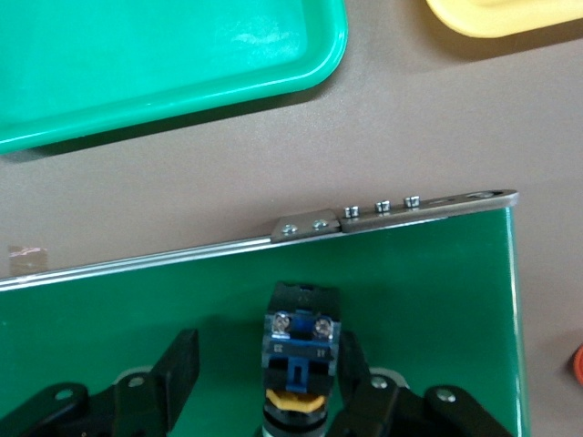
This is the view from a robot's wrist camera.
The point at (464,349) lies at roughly 0.171m from the camera.
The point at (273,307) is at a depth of 0.144m.
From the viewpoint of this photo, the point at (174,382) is 0.125m away.
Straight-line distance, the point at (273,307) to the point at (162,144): 0.144m.
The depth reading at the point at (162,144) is 0.230m.
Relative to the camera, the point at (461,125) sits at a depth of 0.214m.
